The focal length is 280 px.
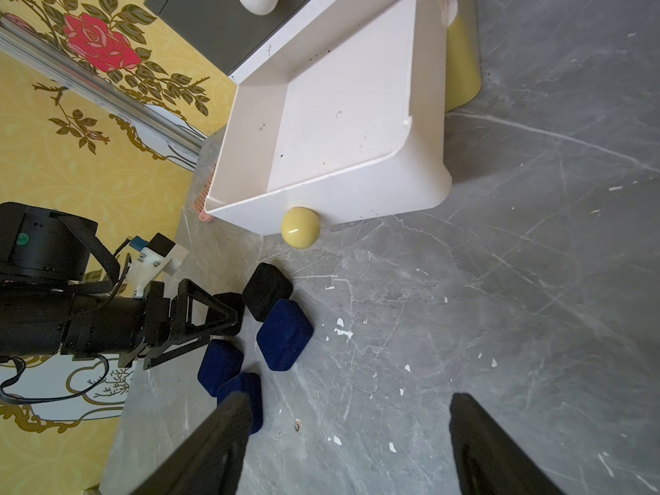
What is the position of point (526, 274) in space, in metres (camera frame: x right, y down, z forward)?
(0.139, 0.018, 0.188)

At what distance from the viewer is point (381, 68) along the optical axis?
0.232 metres

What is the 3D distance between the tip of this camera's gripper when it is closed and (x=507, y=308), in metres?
0.153

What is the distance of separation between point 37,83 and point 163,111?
0.207 m

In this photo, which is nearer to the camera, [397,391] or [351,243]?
[397,391]

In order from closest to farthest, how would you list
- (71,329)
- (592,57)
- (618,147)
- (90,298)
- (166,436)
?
(618,147)
(592,57)
(71,329)
(90,298)
(166,436)

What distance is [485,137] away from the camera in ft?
0.785

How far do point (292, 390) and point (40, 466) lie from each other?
0.554 m

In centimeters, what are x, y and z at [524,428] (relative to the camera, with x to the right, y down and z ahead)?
(12.0, 10.4, 16.5)

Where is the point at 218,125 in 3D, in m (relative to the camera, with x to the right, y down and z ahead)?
(-0.280, -0.288, 0.719)

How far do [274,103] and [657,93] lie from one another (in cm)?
31.5

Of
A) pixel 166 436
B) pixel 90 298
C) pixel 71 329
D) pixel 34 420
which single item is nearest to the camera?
pixel 71 329

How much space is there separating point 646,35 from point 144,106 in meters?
0.848

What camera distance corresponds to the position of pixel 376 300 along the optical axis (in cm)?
26.1

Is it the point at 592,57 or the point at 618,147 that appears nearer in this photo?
the point at 618,147

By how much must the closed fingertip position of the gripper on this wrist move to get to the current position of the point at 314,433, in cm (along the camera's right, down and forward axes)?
(-1.9, 11.1, 16.5)

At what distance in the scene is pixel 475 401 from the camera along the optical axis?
0.258ft

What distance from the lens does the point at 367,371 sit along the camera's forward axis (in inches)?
9.63

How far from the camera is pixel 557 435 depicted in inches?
6.07

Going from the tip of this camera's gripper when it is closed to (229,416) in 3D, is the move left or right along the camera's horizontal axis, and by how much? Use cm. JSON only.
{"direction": "left", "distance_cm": 3.4}

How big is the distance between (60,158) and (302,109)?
584 millimetres

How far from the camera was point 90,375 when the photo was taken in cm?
57.2

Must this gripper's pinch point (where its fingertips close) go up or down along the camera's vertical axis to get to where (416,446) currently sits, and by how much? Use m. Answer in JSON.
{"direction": "down", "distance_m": 0.085}

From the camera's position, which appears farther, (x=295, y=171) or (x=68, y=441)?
(x=68, y=441)

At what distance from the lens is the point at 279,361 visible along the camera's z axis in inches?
11.36

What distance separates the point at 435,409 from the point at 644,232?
0.549 ft

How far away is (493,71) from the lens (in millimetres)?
254
